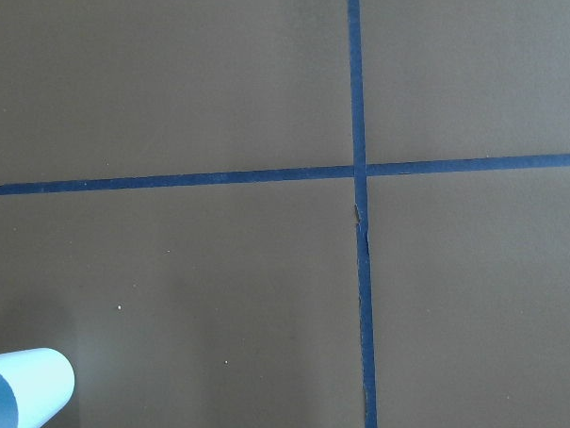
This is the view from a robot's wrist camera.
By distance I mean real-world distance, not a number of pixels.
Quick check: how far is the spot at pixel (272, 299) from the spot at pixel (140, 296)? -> approximately 12 cm
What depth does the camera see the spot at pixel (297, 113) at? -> approximately 38 cm
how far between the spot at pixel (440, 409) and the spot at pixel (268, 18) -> approximately 36 cm
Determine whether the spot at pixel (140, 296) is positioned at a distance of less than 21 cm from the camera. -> no
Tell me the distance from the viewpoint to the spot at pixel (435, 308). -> approximately 35 cm
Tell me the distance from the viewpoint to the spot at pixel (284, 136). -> approximately 38 cm
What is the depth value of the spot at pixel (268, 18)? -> approximately 39 cm
